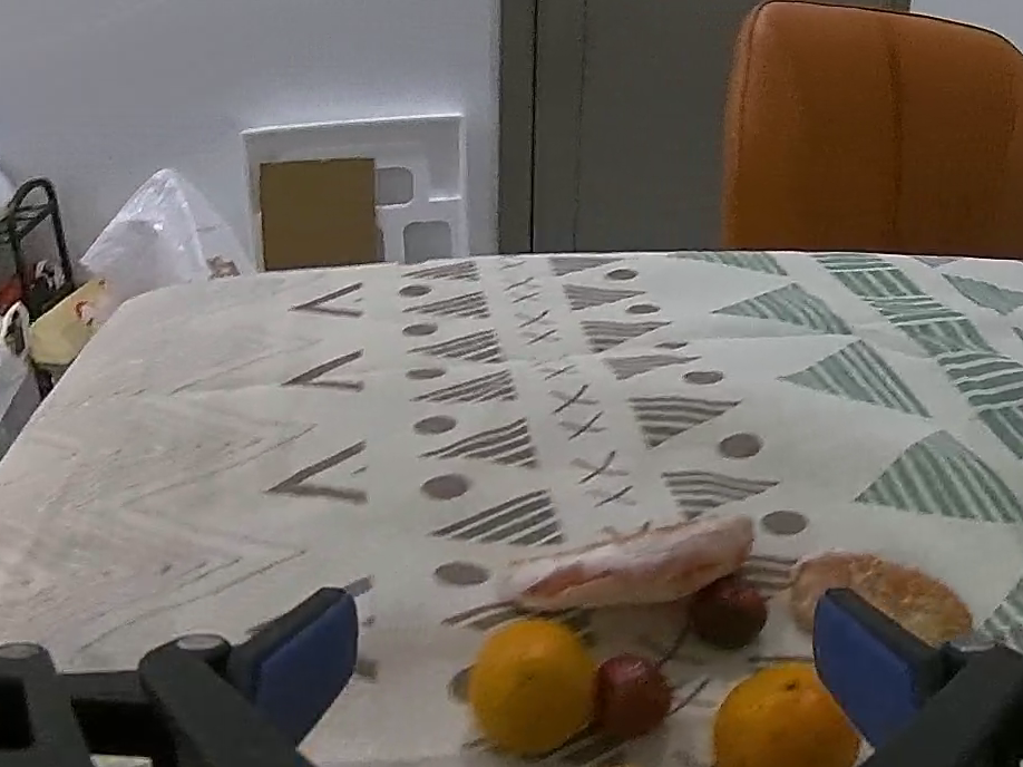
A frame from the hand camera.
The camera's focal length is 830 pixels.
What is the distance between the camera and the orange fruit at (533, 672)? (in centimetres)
About 21.5 centimetres.
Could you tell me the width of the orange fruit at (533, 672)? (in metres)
About 0.035 metres, judging by the image.
